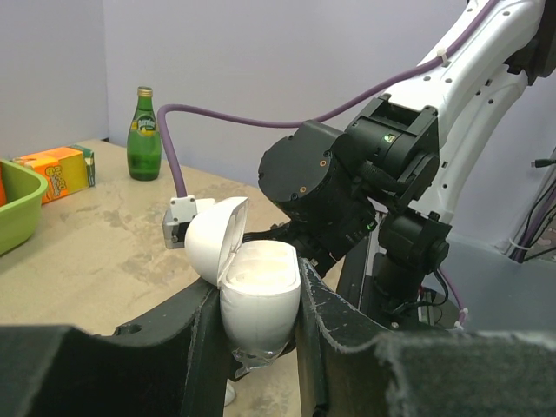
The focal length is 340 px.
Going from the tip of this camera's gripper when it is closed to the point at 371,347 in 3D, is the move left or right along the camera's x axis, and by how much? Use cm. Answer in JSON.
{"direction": "right", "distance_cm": 1.7}

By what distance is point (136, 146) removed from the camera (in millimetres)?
675

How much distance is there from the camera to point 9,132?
670mm

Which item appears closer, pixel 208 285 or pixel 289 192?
pixel 208 285

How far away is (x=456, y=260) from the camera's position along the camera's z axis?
0.644m

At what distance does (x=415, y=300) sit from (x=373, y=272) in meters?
0.084

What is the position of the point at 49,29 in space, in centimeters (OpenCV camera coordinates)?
(-47.7, -37.2, 68.4)

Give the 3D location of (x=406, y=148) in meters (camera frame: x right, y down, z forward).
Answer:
(0.098, -0.050, 0.270)

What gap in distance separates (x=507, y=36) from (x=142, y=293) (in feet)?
1.609

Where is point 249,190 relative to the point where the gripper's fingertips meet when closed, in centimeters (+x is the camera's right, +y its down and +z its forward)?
(-6.9, -7.1, 62.4)

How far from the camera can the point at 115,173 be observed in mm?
720

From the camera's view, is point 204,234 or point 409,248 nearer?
point 204,234

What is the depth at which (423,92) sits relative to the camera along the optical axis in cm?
29.9

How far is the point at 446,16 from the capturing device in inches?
23.31

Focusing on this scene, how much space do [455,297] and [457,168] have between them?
23.2 cm

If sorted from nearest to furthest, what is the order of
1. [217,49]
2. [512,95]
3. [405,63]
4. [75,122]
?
[512,95] < [405,63] < [217,49] < [75,122]

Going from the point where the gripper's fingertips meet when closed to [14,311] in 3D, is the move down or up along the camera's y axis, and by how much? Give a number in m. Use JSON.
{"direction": "down", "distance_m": 0.087}

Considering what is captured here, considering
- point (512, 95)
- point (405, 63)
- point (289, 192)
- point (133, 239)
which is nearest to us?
point (289, 192)

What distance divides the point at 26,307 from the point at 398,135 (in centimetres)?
43.4

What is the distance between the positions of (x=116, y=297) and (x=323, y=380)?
43.3 cm

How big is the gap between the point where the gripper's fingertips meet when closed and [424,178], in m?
0.191

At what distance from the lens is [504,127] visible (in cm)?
63.4

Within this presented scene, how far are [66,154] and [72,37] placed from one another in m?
0.330

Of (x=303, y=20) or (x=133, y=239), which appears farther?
(x=303, y=20)

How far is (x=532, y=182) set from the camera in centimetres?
65.4

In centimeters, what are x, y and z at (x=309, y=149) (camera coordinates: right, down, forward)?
(1.8, -4.2, 23.0)

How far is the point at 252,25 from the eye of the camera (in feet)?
2.304
